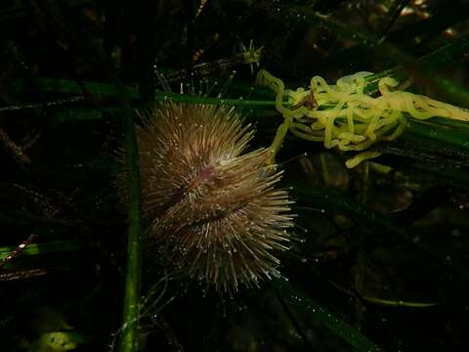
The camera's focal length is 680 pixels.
1. From end to end, how long is the brown spiny ball?
A: 7.6 cm
B: 19.0 cm
C: 12.0 cm
D: 4.8 cm
D
2. At what distance from the camera does the brown spiny ball appear?
A: 9.1 cm
B: 3.0 cm
C: 5.2 cm
D: 16.0 cm
D
